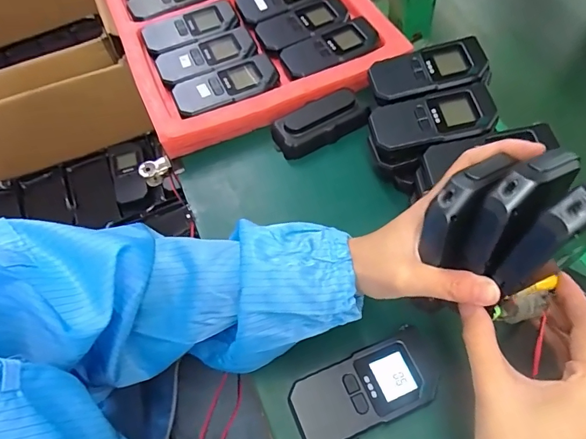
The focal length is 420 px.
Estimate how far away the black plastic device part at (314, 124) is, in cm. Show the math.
Opposite edges: (274, 143), (368, 101)
Actual size ~ 11.2 cm
Size in the image = sqrt((368 - 274)**2 + (143 - 101)**2) = 103 px
Depth = focal length * actual size / size in the image = 420 * 11.2 / 103 = 45.7 cm
